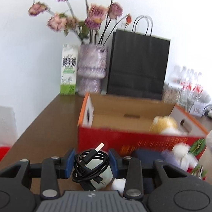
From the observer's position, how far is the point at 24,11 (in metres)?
0.58

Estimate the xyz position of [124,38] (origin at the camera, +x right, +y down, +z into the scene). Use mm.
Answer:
(87, -297, 580)

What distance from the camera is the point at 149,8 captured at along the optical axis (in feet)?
1.98

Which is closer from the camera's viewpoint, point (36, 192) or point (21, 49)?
point (36, 192)

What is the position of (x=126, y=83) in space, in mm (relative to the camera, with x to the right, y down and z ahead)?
(93, -102, 638)

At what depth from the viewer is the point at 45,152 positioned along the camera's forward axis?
10.80 inches

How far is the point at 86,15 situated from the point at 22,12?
1.248ft

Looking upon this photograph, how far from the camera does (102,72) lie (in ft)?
2.05

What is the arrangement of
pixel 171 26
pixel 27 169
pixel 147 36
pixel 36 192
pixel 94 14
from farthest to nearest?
1. pixel 171 26
2. pixel 147 36
3. pixel 94 14
4. pixel 36 192
5. pixel 27 169

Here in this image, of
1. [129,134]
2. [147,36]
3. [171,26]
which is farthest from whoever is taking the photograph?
[171,26]

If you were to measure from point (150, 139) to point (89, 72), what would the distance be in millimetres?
426

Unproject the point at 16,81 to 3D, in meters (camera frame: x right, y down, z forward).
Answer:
(-0.529, -0.160, 0.731)

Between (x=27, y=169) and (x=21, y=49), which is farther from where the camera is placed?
(x=21, y=49)

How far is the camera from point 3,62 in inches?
26.94

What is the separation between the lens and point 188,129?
1.285 feet

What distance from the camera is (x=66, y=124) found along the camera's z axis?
40.0cm

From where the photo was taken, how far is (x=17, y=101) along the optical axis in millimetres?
777

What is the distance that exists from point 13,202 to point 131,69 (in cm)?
63.4

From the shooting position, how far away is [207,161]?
0.30m

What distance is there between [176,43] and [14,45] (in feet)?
3.01

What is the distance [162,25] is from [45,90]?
74.7cm

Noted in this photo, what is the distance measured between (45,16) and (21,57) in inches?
10.80
